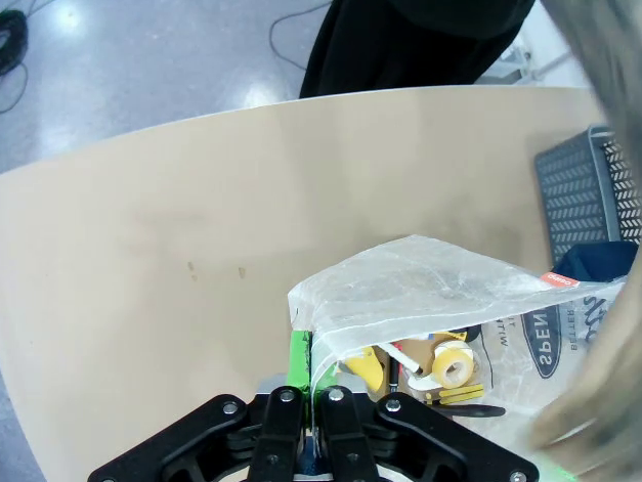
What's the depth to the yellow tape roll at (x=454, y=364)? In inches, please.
Approx. 14.9 inches

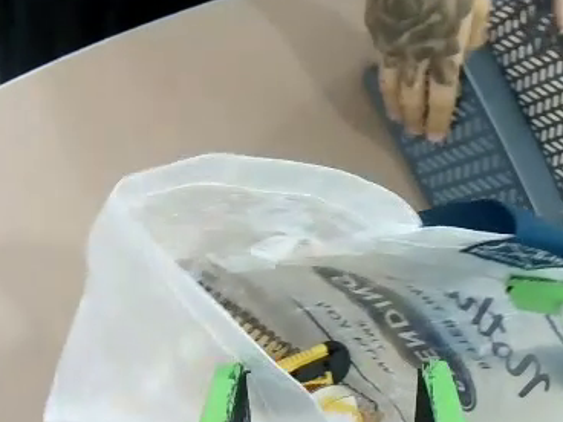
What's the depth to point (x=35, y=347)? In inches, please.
Approx. 14.3 inches

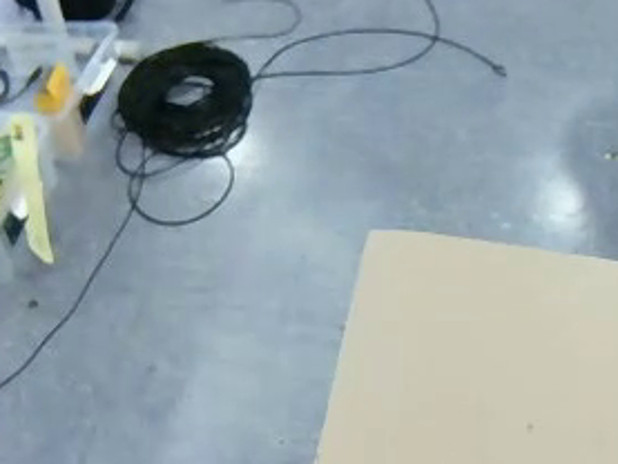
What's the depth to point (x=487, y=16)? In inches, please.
Approx. 93.9 inches

